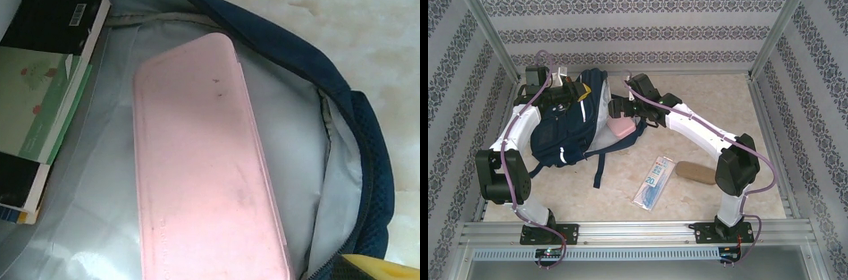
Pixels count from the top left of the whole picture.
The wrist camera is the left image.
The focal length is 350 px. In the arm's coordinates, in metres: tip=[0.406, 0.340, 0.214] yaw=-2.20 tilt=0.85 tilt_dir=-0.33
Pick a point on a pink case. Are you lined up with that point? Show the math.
Pink case: at (212, 191)
Spot straight below the gripper: (229, 270)
Gap right in the picture ≈ -0.009 m
Gap up in the picture ≈ 0.049 m
Picture right, in the arm's axes = (cos(yaw), sin(yaw)) = (cos(-2.20), sin(-2.20)) = (-0.589, -0.808)
Picture up, in the arm's axes = (-sin(yaw), cos(yaw)) = (0.808, -0.589)
Move = gap right × picture right + gap up × picture up = -0.009 × (-0.589, -0.808) + 0.049 × (0.808, -0.589) = (0.045, -0.022) m
New position = tip + move = (0.406, 0.340) + (0.045, -0.022) = (0.451, 0.318) m
Distance to move = √(0.045² + (-0.022)²) = 0.050 m
Lined up (within 0.02 m)? 0.050 ≥ 0.02, so no
